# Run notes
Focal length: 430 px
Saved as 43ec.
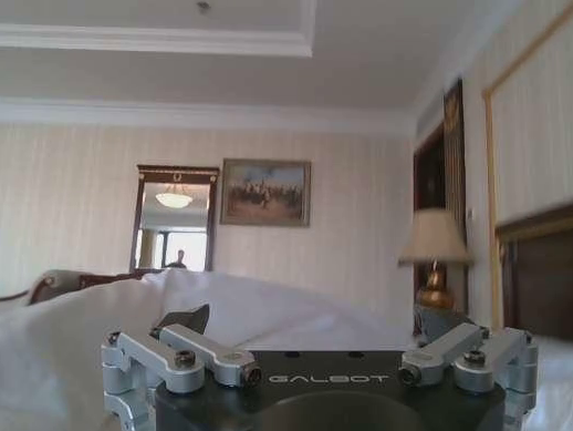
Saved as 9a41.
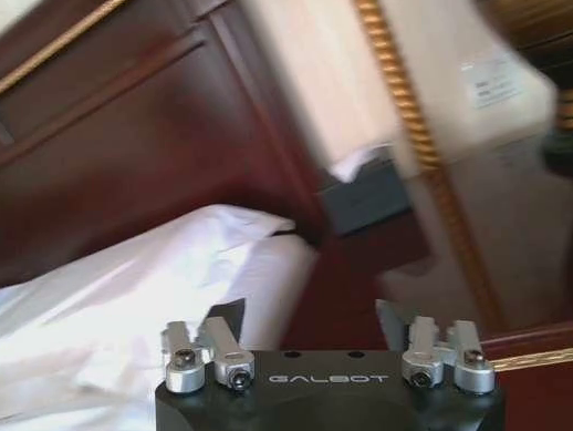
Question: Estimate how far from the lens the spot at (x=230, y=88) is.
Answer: ~83 centimetres

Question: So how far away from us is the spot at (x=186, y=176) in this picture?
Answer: ~94 centimetres

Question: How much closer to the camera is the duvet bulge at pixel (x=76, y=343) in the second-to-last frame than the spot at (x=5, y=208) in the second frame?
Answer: 70 centimetres

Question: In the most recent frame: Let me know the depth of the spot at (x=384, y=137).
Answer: ~90 centimetres

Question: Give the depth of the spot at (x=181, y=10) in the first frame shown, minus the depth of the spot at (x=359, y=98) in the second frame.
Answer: 192 centimetres

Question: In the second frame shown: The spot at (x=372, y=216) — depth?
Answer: ~76 centimetres

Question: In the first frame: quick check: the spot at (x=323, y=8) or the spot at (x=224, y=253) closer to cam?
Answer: the spot at (x=323, y=8)

